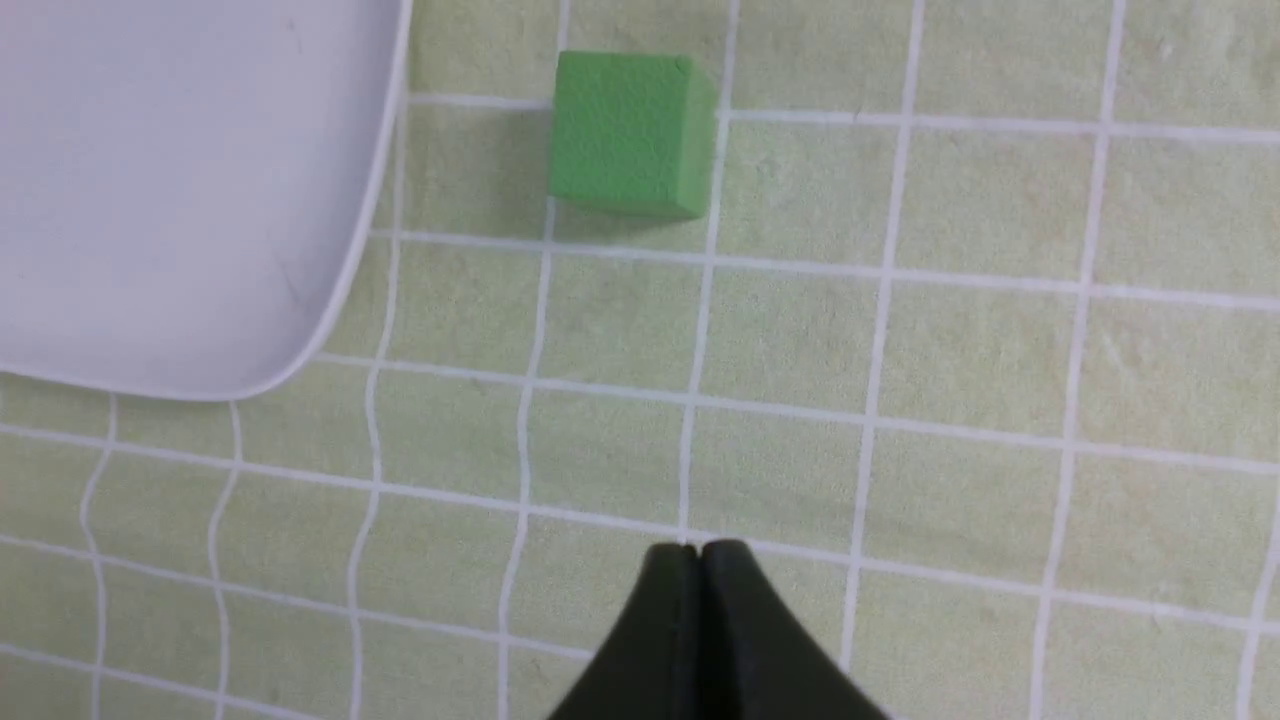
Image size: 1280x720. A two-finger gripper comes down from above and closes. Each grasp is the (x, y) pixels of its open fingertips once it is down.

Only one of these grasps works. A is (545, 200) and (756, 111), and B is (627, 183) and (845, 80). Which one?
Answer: A

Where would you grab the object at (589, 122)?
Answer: [[545, 141], [750, 153]]

